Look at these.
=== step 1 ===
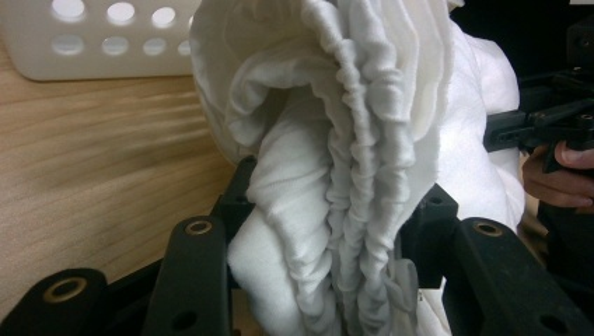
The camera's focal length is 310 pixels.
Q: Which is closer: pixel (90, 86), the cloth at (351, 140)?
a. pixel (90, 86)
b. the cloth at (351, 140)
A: b.
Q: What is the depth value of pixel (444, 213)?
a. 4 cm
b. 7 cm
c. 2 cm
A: b.
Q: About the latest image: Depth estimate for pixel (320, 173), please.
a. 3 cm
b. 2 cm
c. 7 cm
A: c.
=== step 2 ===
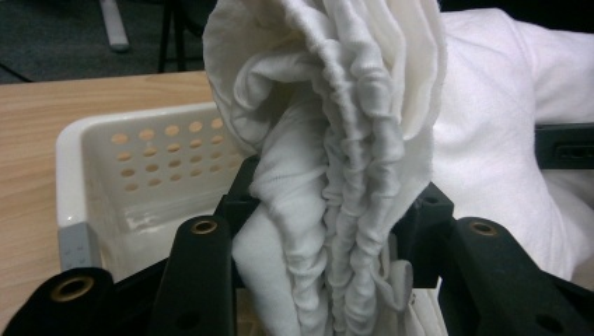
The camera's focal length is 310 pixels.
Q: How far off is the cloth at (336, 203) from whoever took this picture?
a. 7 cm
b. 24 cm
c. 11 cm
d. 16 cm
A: a.
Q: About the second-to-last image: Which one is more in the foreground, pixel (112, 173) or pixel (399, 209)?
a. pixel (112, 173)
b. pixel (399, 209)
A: b.
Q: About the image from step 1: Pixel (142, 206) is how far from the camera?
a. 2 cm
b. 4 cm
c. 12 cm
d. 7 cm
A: c.
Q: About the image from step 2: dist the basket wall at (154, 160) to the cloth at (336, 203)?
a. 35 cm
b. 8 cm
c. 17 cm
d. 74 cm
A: c.
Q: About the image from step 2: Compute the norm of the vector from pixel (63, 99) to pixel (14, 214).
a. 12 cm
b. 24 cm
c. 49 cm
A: a.
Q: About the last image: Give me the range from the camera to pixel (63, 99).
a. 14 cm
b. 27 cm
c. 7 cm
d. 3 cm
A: b.
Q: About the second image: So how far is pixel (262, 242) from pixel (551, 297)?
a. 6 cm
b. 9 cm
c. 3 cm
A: a.
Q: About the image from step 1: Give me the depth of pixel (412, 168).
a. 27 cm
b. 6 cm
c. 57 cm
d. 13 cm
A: b.
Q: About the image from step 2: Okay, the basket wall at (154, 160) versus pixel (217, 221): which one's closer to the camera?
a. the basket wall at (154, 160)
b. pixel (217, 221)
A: b.
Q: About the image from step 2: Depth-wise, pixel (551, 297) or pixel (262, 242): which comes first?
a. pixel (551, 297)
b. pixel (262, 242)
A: a.
